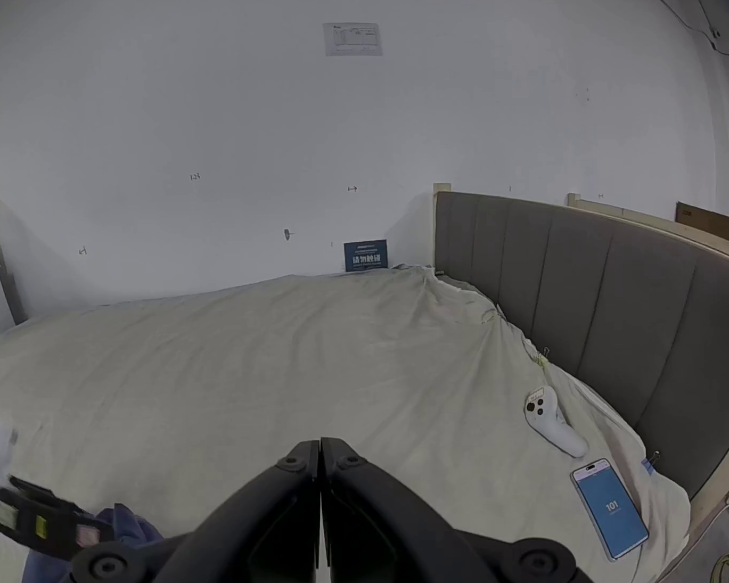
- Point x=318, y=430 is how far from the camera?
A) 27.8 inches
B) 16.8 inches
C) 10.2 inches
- B)
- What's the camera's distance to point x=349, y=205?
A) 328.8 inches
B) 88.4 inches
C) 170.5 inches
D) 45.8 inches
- D)
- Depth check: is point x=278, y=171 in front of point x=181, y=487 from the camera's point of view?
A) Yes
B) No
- B)
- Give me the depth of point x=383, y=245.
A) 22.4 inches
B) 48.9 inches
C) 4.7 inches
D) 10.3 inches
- B)
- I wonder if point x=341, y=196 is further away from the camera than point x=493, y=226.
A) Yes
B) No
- A)
